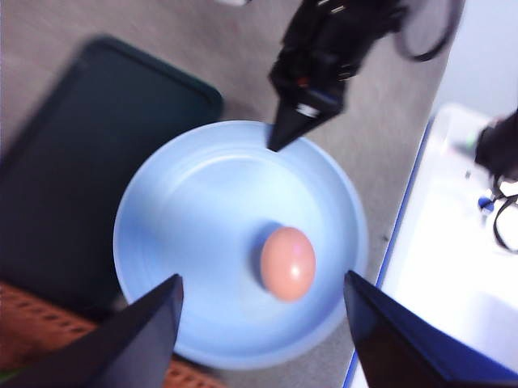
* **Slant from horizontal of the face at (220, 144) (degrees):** 51
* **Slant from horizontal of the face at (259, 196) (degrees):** 3
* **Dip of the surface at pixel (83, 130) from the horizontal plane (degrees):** 0
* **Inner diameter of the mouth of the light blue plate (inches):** 7.6
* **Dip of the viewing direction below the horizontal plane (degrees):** 70
